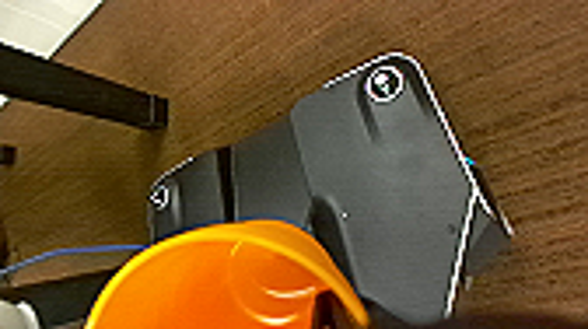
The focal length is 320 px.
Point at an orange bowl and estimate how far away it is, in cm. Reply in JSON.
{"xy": [218, 281], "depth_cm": 15.4}
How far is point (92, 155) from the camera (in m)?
1.125
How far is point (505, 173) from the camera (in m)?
0.539
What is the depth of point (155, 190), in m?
0.741
